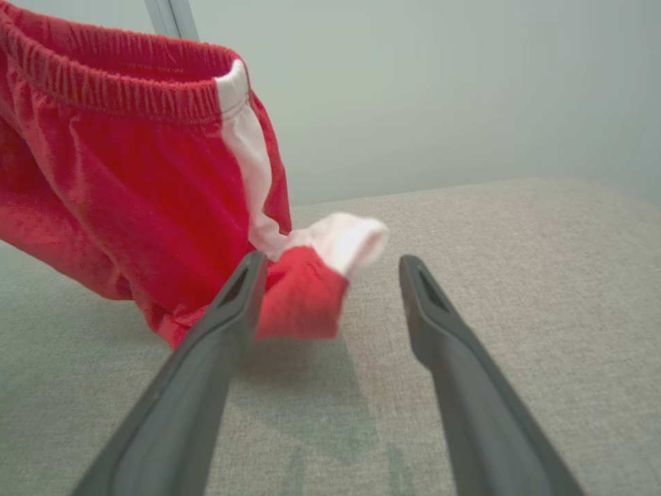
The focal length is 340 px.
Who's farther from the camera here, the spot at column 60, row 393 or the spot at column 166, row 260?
spot at column 60, row 393

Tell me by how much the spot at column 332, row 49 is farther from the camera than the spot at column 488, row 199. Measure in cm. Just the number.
18.1

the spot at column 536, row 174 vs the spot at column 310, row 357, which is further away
spot at column 536, row 174

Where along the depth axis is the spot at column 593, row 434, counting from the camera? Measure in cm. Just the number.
15.6

